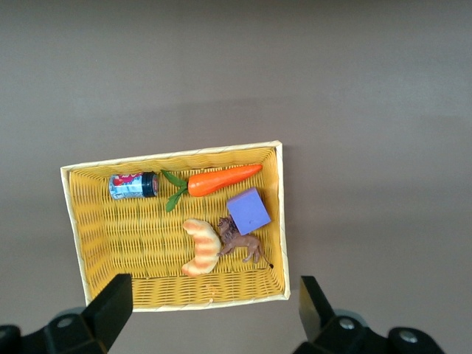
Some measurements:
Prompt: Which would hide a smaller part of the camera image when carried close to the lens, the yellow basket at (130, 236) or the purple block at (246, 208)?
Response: The purple block.

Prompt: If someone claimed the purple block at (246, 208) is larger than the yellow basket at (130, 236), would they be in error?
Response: Yes.

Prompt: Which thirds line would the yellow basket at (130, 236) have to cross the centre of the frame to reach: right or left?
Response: Right.

